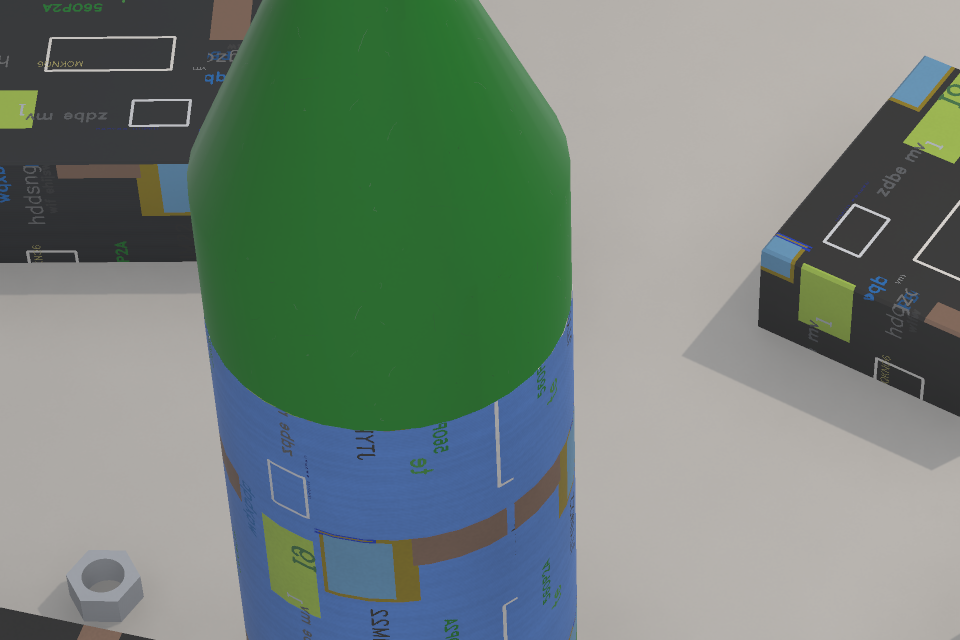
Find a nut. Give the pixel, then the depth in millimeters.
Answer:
(100,571), 820 millimeters

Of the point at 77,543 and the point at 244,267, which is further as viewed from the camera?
the point at 77,543

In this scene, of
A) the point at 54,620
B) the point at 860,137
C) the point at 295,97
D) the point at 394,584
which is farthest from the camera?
the point at 860,137

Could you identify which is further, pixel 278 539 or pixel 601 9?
pixel 601 9

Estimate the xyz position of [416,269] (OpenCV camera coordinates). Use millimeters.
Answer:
(-12, -10, 626)

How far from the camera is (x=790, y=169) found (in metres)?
0.92

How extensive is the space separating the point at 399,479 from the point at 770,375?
21.9cm

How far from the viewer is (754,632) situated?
805 mm

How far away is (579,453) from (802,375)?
2.52 inches

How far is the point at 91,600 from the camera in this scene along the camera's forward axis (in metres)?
0.81

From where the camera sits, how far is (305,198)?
24.48 inches

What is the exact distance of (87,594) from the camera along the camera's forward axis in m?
0.81

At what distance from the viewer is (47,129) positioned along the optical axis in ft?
2.88

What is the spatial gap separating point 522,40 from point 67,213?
0.15m

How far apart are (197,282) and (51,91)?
6.5 cm

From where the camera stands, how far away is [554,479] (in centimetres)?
69.6

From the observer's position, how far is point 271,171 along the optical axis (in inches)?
24.56

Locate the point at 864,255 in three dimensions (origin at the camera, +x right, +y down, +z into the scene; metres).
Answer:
(0.099, -0.017, 0.850)
